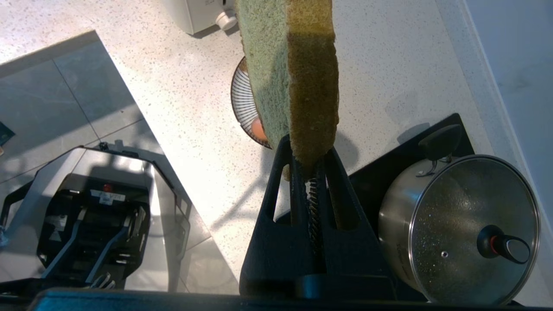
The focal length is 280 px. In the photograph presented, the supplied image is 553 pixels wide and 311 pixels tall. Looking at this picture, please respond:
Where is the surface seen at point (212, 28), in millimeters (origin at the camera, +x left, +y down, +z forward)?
(104, -202, 440)

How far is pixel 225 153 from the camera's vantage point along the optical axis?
17.77 inches

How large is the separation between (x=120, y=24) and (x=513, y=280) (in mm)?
744

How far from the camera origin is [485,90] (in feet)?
1.81

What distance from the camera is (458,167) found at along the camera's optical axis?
0.45 metres

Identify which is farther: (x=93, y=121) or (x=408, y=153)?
(x=93, y=121)

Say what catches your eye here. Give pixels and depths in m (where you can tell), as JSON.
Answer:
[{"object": "black hob", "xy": [389, 164], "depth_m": 0.525}, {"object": "glass lid", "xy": [466, 220]}]

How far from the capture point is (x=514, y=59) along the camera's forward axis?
1.686 feet

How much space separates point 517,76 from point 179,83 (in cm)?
61.0

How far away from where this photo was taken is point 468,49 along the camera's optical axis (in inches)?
21.40

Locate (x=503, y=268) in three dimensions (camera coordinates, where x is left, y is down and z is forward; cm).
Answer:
(-37.3, 18.4, 45.8)

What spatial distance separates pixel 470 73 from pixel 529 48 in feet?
0.30

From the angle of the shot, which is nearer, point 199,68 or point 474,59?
point 199,68

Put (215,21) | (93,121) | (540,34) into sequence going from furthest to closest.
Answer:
(93,121) > (540,34) > (215,21)

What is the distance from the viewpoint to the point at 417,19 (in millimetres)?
537

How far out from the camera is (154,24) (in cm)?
42.3

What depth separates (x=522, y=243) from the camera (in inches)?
16.73

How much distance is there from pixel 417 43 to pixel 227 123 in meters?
0.40
